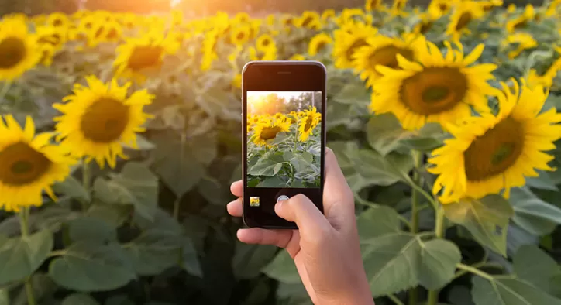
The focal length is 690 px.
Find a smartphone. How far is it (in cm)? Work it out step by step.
Location: (282, 138)
Edges: (274, 227), (288, 60)
Apparent size = √((288 - 274)² + (227 - 60)²) = 168 px
True size ≈ 13.8 cm
Depth = focal length × true size / apparent size = 690 × 13.8 / 168 = 56.7 cm
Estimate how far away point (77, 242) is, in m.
0.702
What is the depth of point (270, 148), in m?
0.559
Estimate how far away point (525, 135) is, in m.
0.571
